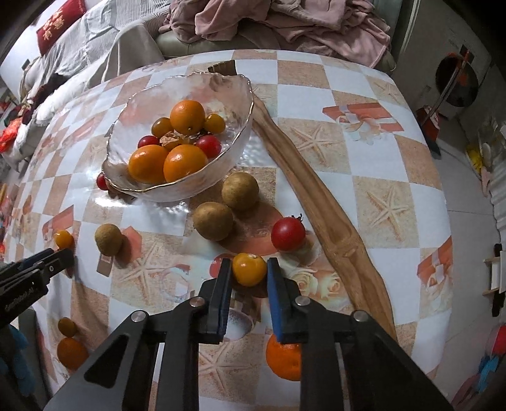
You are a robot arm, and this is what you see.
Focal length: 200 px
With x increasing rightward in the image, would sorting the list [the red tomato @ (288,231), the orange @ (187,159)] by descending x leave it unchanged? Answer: yes
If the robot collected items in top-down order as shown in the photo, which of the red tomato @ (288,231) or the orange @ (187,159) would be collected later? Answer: the red tomato
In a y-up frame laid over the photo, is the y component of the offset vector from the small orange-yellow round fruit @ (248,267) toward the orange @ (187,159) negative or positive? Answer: positive
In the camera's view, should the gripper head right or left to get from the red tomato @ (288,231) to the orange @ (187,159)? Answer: left
